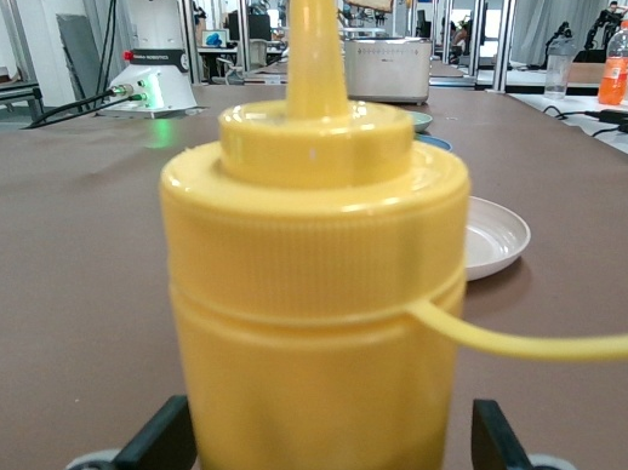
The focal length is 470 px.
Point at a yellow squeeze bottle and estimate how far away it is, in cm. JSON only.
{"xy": [315, 223], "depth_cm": 8.3}
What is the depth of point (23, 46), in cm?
175.4
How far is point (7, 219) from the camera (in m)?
0.499
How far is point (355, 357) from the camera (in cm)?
9.3
